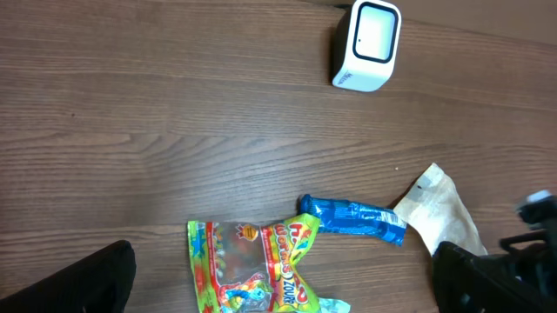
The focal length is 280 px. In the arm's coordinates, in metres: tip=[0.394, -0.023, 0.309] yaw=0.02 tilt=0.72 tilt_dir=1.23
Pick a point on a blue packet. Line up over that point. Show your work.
Blue packet: pixel (349, 217)
Going straight down, the gripper lands at: (211, 226)
Offset right in the picture ≈ 0.197 m
Offset up in the picture ≈ 0.013 m
Picture right, in the arm's axes = (cos(yaw), sin(yaw)) = (cos(0.02), sin(0.02)) = (1.000, 0.020)
Picture up, in the arm's axes = (-sin(yaw), cos(yaw)) = (-0.020, 1.000)
Move = offset right × picture right + offset up × picture up = 0.197 × (1.000, 0.020) + 0.013 × (-0.020, 1.000) = (0.197, 0.017) m
Target = tip + move = (0.394, -0.023) + (0.197, 0.017) = (0.591, -0.006) m
Length of the move = √(0.197² + 0.017²) = 0.198 m
Lined up before the move (within 0.02 m)? 0.198 ≥ 0.02, so no
